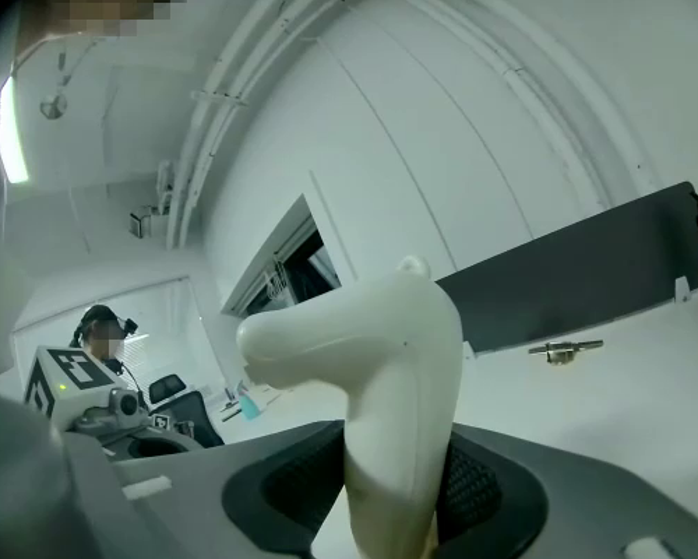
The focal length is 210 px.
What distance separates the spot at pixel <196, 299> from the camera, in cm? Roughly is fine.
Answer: approximately 218 centimetres
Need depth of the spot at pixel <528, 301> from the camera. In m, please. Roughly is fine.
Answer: approximately 0.39 metres
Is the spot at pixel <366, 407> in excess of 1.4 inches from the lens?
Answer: yes
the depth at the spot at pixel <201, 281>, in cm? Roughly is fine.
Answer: approximately 228 centimetres
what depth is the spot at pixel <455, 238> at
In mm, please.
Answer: approximately 712 millimetres
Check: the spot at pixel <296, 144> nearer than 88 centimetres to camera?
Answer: no
